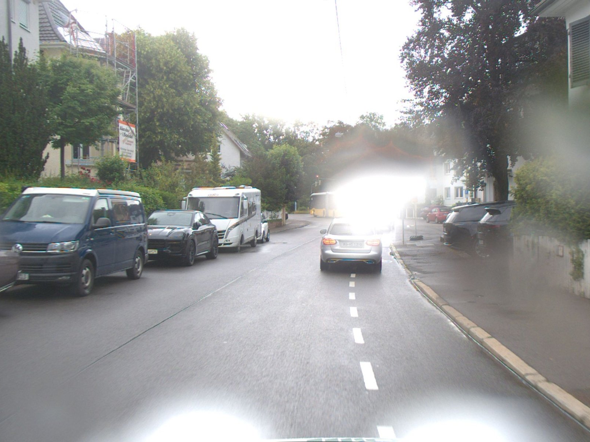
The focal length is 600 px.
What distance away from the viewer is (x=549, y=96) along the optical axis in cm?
2020

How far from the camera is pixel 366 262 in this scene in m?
15.8

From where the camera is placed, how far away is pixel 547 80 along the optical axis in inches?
756

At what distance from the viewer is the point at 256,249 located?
2544 centimetres

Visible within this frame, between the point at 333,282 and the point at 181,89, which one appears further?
the point at 181,89

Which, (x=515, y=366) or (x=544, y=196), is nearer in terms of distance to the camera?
(x=515, y=366)

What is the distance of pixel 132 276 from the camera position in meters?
14.3

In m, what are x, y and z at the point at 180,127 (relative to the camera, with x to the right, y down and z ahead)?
(-8.05, -6.23, 42.25)

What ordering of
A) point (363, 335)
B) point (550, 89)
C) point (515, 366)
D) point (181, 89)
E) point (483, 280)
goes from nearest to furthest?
point (515, 366) < point (363, 335) < point (483, 280) < point (550, 89) < point (181, 89)

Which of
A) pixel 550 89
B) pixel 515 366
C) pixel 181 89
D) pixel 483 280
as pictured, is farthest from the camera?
pixel 181 89

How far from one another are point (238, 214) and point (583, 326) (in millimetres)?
20353

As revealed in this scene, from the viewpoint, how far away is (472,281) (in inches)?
517

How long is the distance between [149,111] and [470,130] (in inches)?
1068

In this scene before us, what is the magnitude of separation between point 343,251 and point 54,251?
7.57 meters

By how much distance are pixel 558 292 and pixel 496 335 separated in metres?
4.48

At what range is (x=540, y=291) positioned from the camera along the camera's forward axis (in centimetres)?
1111

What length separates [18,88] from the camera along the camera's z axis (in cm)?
1797

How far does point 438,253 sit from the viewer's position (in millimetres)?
22496

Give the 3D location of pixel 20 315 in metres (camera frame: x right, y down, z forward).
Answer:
(-4.17, 1.37, 9.28)

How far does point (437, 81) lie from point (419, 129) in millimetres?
2008

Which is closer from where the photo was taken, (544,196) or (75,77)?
(544,196)

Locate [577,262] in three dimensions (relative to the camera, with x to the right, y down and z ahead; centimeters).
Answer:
(525, 74, 1083)

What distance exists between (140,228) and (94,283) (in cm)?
280
